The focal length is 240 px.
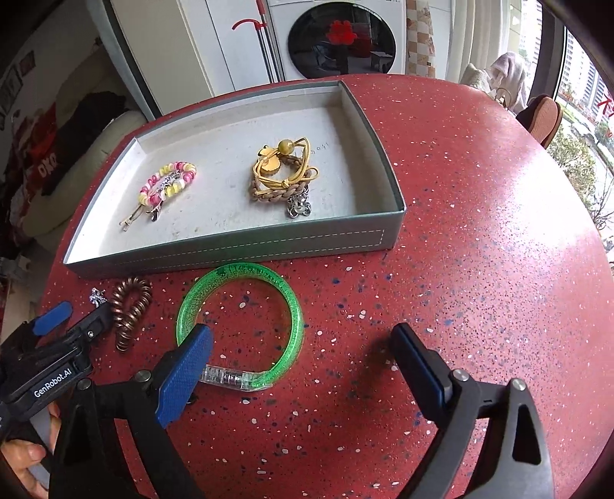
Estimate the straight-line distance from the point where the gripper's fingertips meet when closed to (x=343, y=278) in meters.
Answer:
0.037

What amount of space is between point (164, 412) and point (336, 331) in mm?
93

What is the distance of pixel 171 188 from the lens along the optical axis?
179mm

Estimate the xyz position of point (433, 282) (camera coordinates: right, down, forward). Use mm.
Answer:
(80, 12, 127)

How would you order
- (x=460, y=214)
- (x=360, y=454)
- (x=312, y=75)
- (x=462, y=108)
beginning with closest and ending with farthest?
(x=360, y=454)
(x=460, y=214)
(x=462, y=108)
(x=312, y=75)

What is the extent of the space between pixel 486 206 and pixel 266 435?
8.81 inches

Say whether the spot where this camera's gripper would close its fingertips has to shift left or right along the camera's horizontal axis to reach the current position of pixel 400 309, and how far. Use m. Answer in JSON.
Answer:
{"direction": "right", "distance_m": 0.055}

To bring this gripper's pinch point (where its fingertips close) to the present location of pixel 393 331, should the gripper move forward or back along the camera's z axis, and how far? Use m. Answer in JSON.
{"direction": "back", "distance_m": 0.021}

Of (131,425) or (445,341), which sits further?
(445,341)

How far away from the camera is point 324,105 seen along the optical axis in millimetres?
235

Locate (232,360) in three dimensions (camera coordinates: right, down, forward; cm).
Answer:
(-3.9, 5.6, 12.3)

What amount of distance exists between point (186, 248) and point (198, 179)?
10.6 centimetres

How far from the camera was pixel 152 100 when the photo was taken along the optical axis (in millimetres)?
677

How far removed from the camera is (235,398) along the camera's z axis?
11.2 cm

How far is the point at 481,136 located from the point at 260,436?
0.354 meters

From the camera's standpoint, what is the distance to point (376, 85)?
0.889 ft

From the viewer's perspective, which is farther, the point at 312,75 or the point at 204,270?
the point at 312,75

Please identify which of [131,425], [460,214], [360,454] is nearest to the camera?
[131,425]

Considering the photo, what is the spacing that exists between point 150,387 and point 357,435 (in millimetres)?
98

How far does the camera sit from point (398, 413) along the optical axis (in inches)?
3.79

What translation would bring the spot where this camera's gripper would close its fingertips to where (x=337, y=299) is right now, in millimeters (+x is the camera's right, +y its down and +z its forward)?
(20, -16, 3)

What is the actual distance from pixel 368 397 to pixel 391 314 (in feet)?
0.154

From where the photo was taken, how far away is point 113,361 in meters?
0.130

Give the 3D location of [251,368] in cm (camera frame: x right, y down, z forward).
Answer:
(-2.7, 5.9, 12.0)

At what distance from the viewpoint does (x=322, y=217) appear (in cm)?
15.6

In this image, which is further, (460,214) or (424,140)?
(424,140)

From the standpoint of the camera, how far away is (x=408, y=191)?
0.162m
